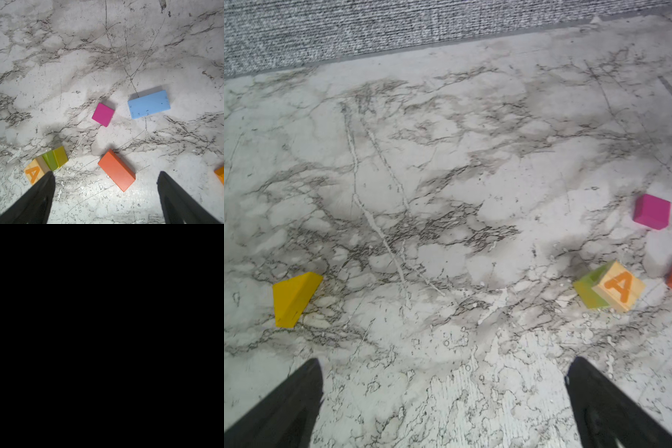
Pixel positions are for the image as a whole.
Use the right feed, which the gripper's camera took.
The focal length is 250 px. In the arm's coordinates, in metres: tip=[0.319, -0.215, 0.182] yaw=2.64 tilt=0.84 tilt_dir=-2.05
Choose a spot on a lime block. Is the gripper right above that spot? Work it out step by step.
Lime block: at (589, 288)
Where the gripper would land: (443, 350)
Offset right in the picture: about 0.144 m
Offset up in the picture: about 0.053 m
Picture right, in the arm's axes = (cos(yaw), sin(yaw)) = (cos(2.64), sin(2.64)) = (-0.877, 0.481)
Picture up, in the arm's axes = (-sin(yaw), cos(yaw)) = (-0.481, -0.877)
Move = offset right * picture right + offset up * picture up = 0.144 * (-0.877, 0.481) + 0.053 * (-0.481, -0.877) = (-0.152, 0.023) m
Target = tip + move = (0.319, -0.215) + (-0.152, 0.023) = (0.167, -0.192) m
Distance to move = sqrt((-0.152)^2 + 0.023^2) = 0.154 m
Lined up (within 0.02 m)? 0.154 >= 0.02, so no
